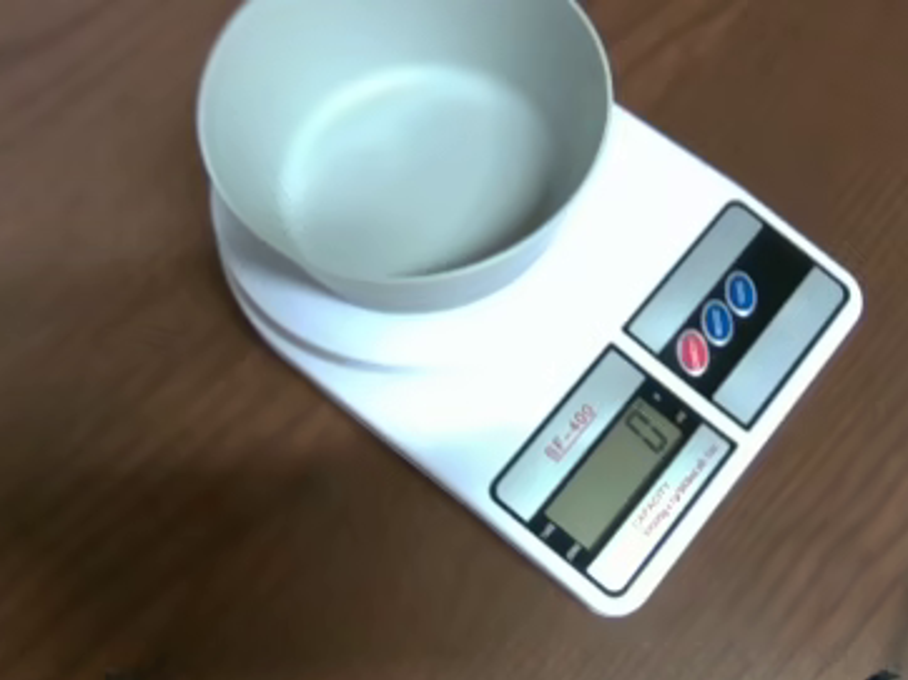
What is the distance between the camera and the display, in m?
About 0.272 m from the camera.
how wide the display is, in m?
Around 0.020 m across.
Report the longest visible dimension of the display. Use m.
0.050 m.
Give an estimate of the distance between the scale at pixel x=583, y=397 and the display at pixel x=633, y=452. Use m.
0.025 m
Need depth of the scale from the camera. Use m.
It's 0.273 m away.
